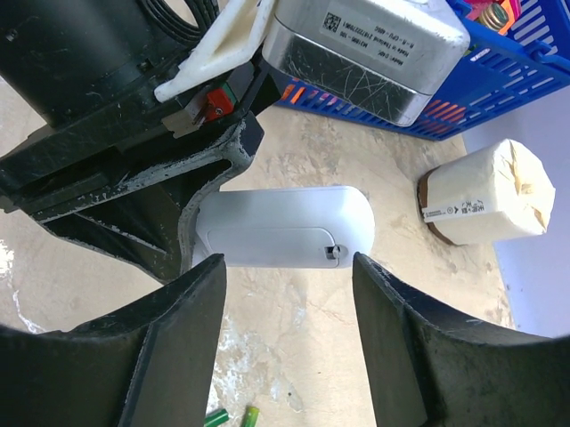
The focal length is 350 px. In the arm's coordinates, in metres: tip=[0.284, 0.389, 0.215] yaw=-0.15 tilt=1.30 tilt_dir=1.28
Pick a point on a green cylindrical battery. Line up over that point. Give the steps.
Green cylindrical battery: at (252, 409)
Where the gripper would land: (271, 270)
Gap right in the image ~ 0.062 m (measured in the arm's xy plane; from this camera angle, the point appears left of the landing spot)
Gap up in the image ~ -0.079 m
Image right, in the arm's axes = (cos(yaw), sin(yaw)) = (cos(-0.15), sin(-0.15)) = (0.989, -0.149)
Image up, in the arm's axes = (-sin(yaw), cos(yaw)) = (0.149, 0.989)
Move = gap right * image right + gap up * image up = 0.062 * (0.989, -0.149) + (-0.079) * (0.149, 0.989) = (0.050, -0.087) m
Goal = tip + move = (0.284, 0.389) + (0.050, -0.087) = (0.334, 0.302) m
Distance to move = sqrt(0.050**2 + (-0.087)**2) = 0.100 m
Lined up before the move (within 0.02 m)? 0.100 >= 0.02, so no
